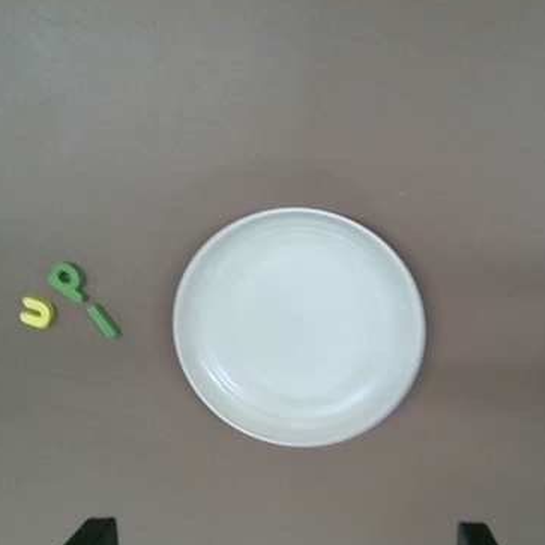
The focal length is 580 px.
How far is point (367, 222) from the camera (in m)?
0.46
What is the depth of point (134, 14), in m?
0.42
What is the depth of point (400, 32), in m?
0.42
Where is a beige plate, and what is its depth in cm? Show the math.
Pixel: (299, 328)
Edges: (173, 327), (425, 327)
Size in the image = 425 − 173 = 252 px
Physical size ≈ 20.1 cm
Distance = focal length × physical size / size in the image = 580 × 20.1 / 252 = 46.3 cm
